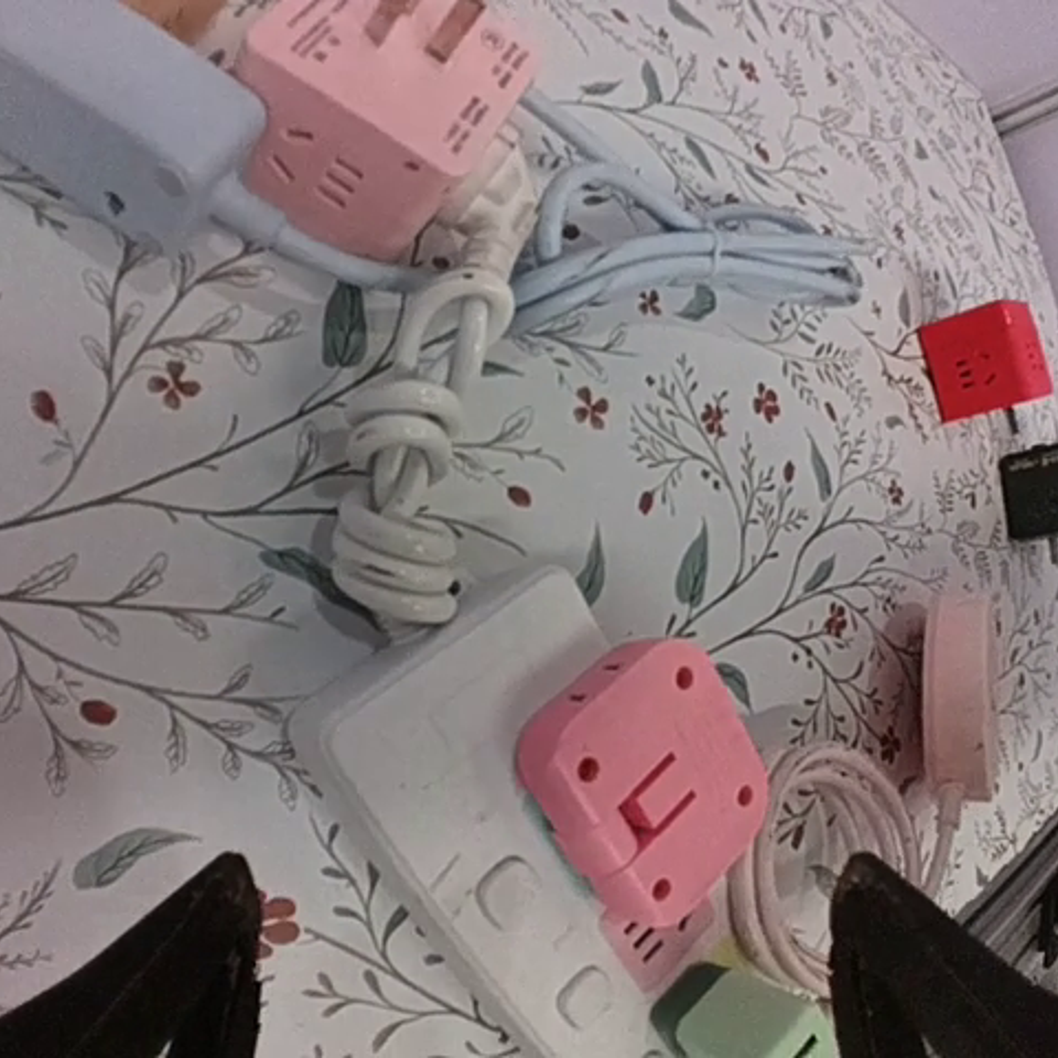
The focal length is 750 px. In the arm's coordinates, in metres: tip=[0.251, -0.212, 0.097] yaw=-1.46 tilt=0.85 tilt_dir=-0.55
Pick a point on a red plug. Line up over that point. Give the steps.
Red plug: pixel (984, 353)
Where the gripper would land: (359, 817)
Gap right in the image ≈ 0.333 m
Gap up in the image ≈ 0.196 m
Image right, in the arm's axes = (cos(yaw), sin(yaw)) = (cos(-1.46), sin(-1.46)) = (0.111, -0.994)
Image up, in the arm's axes = (-sin(yaw), cos(yaw)) = (0.994, 0.111)
Move = gap right × image right + gap up × image up = 0.333 × (0.111, -0.994) + 0.196 × (0.994, 0.111) = (0.232, -0.309) m
Goal = tip + move = (0.251, -0.212) + (0.232, -0.309) = (0.483, -0.521) m
Distance to move = √(0.232² + (-0.309)²) = 0.386 m
Lined up before the move (within 0.02 m)? 0.386 ≥ 0.02, so no
